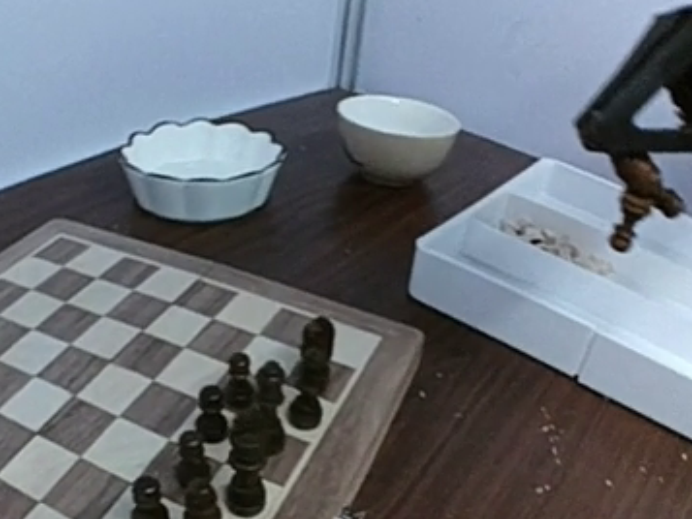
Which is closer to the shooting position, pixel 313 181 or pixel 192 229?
pixel 192 229

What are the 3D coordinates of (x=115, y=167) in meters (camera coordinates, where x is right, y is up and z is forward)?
(-0.222, 0.092, 0.603)

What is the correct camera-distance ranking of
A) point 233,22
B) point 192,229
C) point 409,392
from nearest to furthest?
point 409,392
point 192,229
point 233,22

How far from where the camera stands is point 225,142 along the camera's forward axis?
1.962 feet

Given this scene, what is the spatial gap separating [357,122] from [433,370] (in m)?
0.27

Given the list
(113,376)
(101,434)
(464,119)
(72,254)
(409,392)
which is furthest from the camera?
(464,119)

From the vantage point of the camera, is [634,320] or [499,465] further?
[634,320]

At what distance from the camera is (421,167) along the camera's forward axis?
597mm

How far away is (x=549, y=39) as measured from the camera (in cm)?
75.3

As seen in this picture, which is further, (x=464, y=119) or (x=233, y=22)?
(x=464, y=119)

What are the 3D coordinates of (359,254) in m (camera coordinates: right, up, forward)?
(0.010, 0.004, 0.503)

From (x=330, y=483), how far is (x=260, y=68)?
643mm

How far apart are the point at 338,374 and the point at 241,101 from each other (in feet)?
1.80

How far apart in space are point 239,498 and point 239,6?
2.105ft

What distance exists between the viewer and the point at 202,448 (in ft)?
0.85

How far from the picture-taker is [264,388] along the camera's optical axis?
0.30 meters

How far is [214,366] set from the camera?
1.100 feet

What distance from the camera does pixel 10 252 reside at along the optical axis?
412 mm

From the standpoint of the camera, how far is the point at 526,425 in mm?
359

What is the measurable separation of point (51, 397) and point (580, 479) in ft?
0.93

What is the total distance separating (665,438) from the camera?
1.173 feet

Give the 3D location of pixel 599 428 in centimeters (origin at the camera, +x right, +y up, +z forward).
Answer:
(15.2, -9.9, 36.1)

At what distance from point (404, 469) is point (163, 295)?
0.18 m
